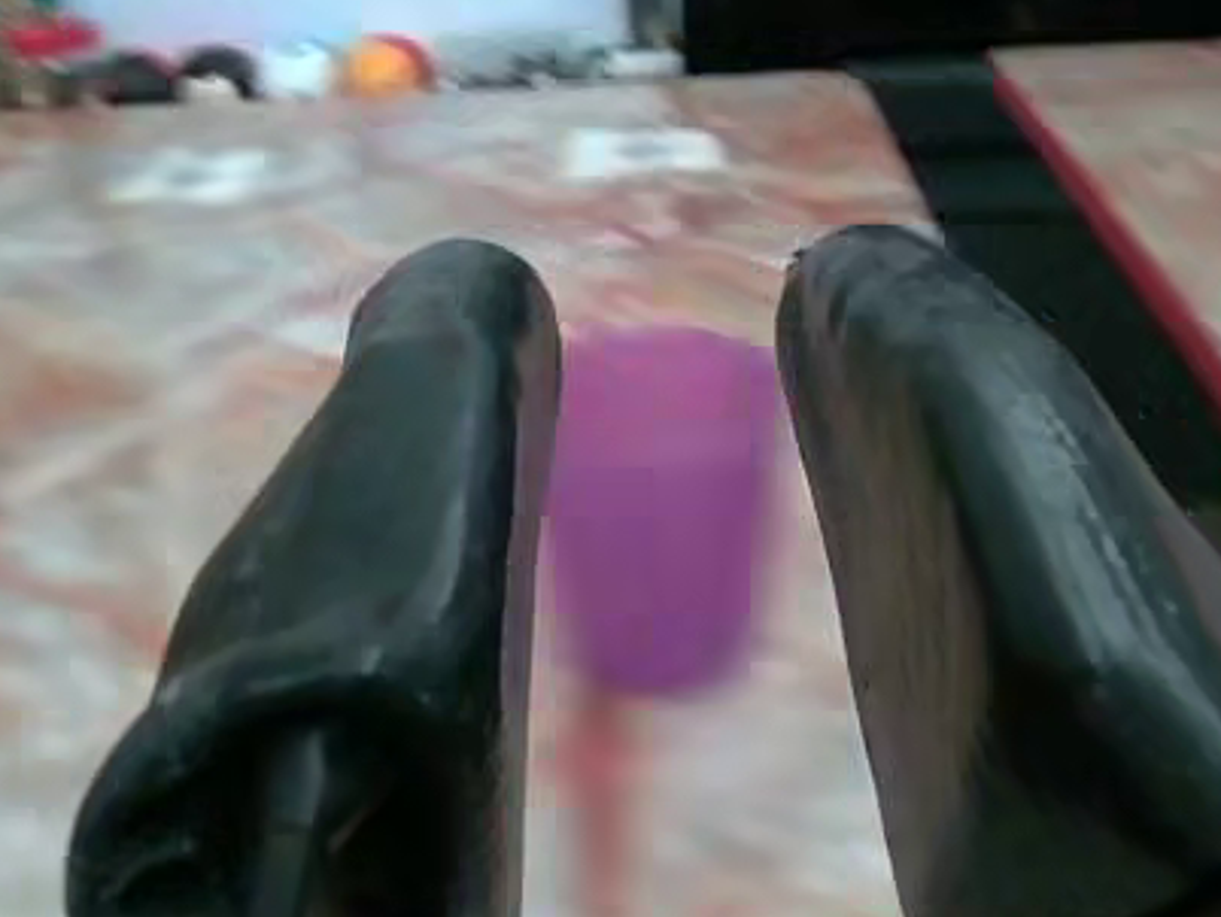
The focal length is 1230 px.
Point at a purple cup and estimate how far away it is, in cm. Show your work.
Location: (648, 566)
Edge pixels: (637, 689), (678, 330)
Size in pixels = sqrt((678 - 637)^2 + (689 - 330)^2) = 361 px
Physical size ≈ 9.2 cm
Distance = focal length * physical size / size in pixels = 1230 * 9.2 / 361 = 31.3 cm
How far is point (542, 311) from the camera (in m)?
0.095
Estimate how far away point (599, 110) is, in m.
0.866
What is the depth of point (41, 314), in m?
0.577
